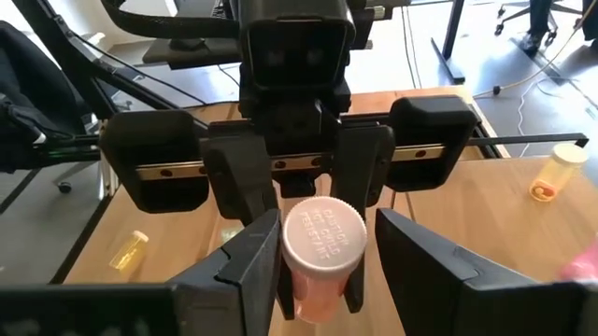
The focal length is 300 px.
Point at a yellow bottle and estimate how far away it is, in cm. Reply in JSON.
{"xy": [567, 160], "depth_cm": 27.8}
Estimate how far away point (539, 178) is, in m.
0.314
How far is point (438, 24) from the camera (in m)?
2.873
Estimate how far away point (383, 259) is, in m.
0.098
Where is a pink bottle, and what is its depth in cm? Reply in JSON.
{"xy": [324, 233], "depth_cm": 9.2}
